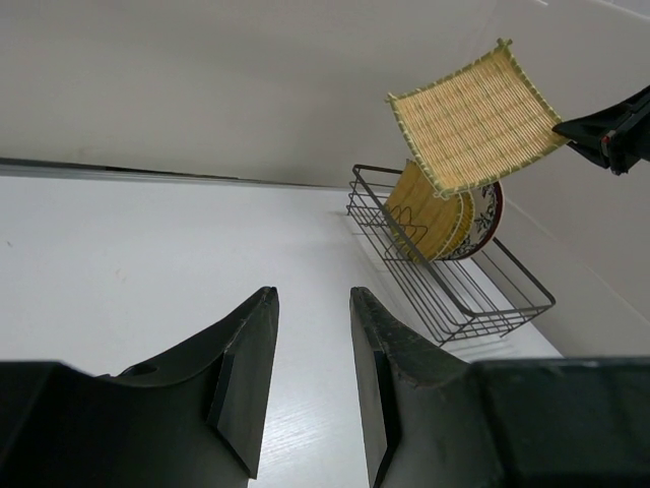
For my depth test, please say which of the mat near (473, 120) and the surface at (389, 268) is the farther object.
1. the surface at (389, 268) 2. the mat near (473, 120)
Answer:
1. the surface at (389, 268)
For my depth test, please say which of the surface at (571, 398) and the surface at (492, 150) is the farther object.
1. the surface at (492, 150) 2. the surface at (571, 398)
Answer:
1. the surface at (492, 150)
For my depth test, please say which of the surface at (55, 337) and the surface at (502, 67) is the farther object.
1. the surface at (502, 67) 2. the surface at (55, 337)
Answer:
1. the surface at (502, 67)
